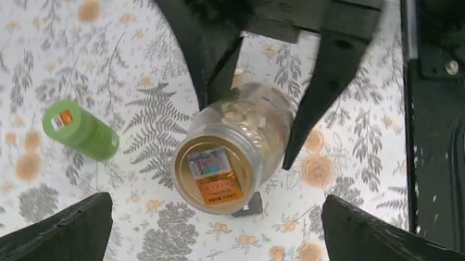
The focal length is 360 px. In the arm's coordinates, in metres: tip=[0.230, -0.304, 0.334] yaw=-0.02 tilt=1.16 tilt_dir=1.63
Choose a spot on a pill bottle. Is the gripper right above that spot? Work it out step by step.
Pill bottle: pixel (231, 151)
Where the gripper would land: (219, 208)
Offset right in the picture ≈ 0.007 m
Offset up in the picture ≈ 0.021 m
Picture right, in the arm's axes = (cos(yaw), sin(yaw)) = (cos(-0.02), sin(-0.02)) = (1.000, -0.020)
Picture up, in the arm's axes = (-sin(yaw), cos(yaw)) = (0.020, 1.000)
Move = offset right × picture right + offset up × picture up = 0.007 × (1.000, -0.020) + 0.021 × (0.020, 1.000) = (0.007, 0.021) m
Target = tip + move = (0.230, -0.304) + (0.007, 0.021) = (0.237, -0.283) m
Distance to move = √(0.007² + 0.021²) = 0.022 m
Lined up (within 0.02 m)? 0.022 ≥ 0.02, so no
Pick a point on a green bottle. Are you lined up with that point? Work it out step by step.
Green bottle: pixel (68, 123)
Where the gripper would land: (219, 208)
Offset right in the picture ≈ -0.210 m
Offset up in the picture ≈ 0.128 m
Picture right, in the arm's axes = (cos(yaw), sin(yaw)) = (cos(-0.02), sin(-0.02)) = (1.000, -0.020)
Picture up, in the arm's axes = (-sin(yaw), cos(yaw)) = (0.020, 1.000)
Move = offset right × picture right + offset up × picture up = -0.210 × (1.000, -0.020) + 0.128 × (0.020, 1.000) = (-0.207, 0.132) m
Target = tip + move = (0.230, -0.304) + (-0.207, 0.132) = (0.023, -0.172) m
Distance to move = √((-0.207)² + 0.132²) = 0.246 m
Lined up (within 0.02 m)? 0.246 ≥ 0.02, so no
